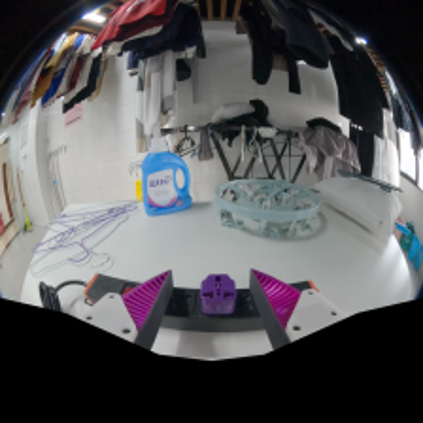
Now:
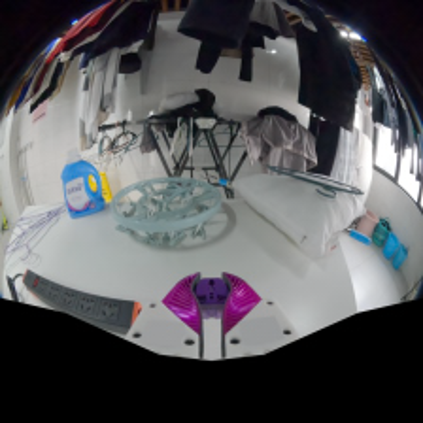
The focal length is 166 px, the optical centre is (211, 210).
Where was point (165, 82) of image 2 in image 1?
[215, 92]
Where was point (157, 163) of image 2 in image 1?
[214, 172]
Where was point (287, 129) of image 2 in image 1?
[336, 139]
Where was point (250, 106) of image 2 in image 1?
[295, 117]
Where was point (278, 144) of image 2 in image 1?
[331, 153]
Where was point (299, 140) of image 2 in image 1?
[345, 149]
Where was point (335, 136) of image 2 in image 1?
[371, 145]
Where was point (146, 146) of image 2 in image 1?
[205, 153]
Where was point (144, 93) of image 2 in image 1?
[196, 102]
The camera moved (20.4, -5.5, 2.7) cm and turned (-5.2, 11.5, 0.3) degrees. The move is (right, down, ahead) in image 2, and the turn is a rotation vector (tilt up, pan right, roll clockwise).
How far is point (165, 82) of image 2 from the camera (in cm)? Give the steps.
Same point in image 1: (215, 92)
Lens distortion: too large to triangulate
Depth: about 107.5 cm
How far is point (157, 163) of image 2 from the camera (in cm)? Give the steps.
Same point in image 1: (214, 172)
Lens distortion: small
Corrected for the turn = (214, 172) rotated by (5.2, -11.5, -0.3) degrees = (180, 155)
Disparity in x = 180 - 157 = 23 px
Pixels from centre = 180 - 211 = -31 px
Depth = (focal length * move right - pixels from centre * move ahead) / disparity = (166 * 20.4 - (-31) * 2.7) / 23 = (3386.4 - (-83.7)) / 23 = 3470.1 / 23 = 150.9 cm
